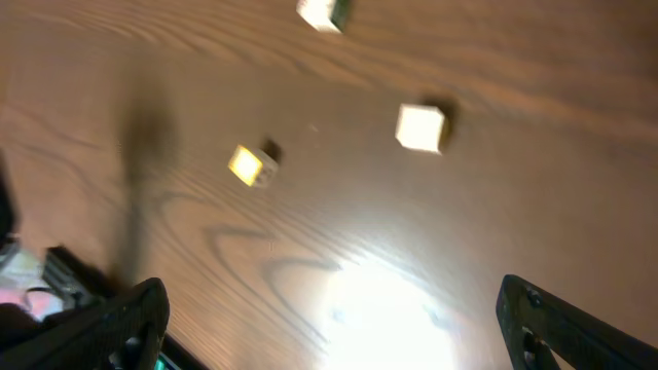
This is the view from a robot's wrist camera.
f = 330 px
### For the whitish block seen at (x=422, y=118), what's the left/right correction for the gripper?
7.7 centimetres to the right, more or less.

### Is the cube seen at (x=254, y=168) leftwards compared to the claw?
Yes.

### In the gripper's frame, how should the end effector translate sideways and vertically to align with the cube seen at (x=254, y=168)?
Shift 7.7 centimetres to the left and 6.0 centimetres down.

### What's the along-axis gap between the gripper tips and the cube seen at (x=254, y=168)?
The cube seen at (x=254, y=168): 25.3 centimetres.

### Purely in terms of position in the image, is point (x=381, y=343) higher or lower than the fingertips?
In the image, point (x=381, y=343) appears lower than the fingertips.

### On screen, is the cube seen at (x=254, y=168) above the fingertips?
Yes.

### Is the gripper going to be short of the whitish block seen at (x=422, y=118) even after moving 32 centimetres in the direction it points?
No.

